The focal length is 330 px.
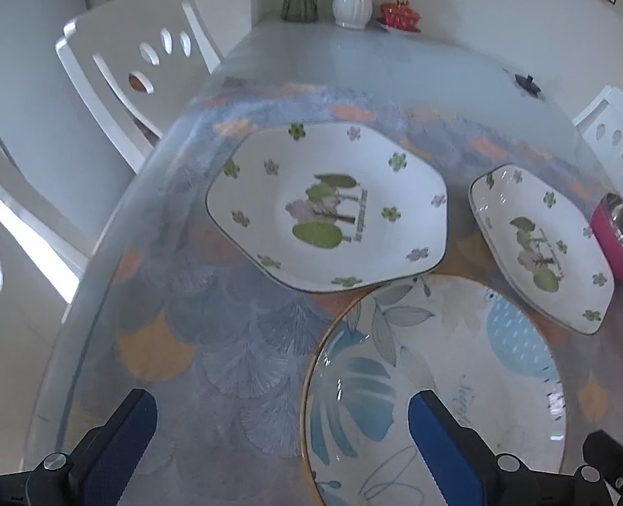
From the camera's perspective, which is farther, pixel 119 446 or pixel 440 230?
pixel 440 230

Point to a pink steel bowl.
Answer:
(620, 235)

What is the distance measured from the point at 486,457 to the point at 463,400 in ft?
0.50

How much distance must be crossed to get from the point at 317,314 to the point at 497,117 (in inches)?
19.36

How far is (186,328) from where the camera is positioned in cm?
20.9

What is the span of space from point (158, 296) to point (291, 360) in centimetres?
10.8

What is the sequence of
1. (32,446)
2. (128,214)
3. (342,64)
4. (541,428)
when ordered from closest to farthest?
(32,446) < (541,428) < (128,214) < (342,64)

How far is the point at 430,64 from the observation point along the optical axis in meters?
0.57

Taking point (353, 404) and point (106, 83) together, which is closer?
point (353, 404)

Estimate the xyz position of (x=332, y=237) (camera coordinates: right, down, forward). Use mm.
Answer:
(17, -12, 260)

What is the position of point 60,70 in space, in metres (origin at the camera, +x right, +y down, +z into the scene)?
(-0.677, -0.558, 0.628)

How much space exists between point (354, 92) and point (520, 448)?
1.486ft

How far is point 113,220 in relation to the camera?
26.6 centimetres

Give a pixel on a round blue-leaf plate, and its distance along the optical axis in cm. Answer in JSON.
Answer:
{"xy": [471, 368], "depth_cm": 21.1}

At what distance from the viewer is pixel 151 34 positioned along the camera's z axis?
0.40 meters

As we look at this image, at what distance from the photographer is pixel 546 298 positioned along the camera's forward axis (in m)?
0.26

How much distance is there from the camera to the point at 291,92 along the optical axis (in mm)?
414

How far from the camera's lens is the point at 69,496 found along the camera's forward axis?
0.04 m

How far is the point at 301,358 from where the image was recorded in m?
0.21
